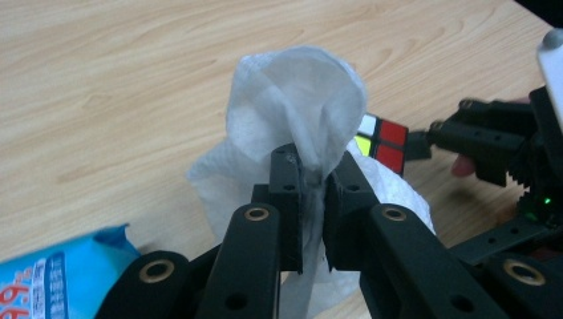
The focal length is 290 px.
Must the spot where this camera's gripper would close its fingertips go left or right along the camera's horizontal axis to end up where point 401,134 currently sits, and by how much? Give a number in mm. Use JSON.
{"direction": "right", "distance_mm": 60}

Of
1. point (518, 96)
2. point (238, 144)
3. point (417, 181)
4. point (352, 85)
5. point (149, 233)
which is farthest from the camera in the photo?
point (518, 96)

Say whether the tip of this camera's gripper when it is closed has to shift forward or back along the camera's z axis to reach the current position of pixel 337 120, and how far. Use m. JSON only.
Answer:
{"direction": "back", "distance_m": 0.030}

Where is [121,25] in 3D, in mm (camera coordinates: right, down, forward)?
(-152, -127, 271)

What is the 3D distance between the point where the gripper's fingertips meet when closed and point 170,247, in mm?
111

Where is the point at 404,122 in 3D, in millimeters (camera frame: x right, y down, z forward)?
(105, -32, 247)

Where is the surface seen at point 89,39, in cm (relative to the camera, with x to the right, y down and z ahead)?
(-17.4, -10.9, 25.9)

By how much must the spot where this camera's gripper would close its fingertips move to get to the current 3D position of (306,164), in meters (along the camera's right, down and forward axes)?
(-0.002, -0.006, -0.022)

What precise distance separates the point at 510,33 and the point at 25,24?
0.501 m

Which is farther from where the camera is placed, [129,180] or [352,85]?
[129,180]

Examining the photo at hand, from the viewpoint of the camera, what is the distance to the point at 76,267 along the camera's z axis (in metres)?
0.107

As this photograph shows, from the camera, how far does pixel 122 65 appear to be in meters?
0.247

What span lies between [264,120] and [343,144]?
0.095 ft

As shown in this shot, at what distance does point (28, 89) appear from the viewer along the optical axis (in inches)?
8.86

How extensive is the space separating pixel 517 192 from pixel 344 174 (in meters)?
0.217

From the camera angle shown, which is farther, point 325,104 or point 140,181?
point 140,181

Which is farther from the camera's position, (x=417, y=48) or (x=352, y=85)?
(x=417, y=48)

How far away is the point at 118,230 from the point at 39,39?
0.219 metres

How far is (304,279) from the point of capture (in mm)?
85

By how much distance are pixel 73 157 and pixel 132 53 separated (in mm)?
108

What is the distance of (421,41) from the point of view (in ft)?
1.002

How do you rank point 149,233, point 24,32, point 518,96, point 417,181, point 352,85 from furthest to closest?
point 518,96, point 24,32, point 417,181, point 149,233, point 352,85

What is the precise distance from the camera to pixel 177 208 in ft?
0.624

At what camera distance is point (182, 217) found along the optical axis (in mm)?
187

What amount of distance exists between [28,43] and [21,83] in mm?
48

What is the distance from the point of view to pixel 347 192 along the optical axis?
7.6 cm

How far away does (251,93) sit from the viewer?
93 mm
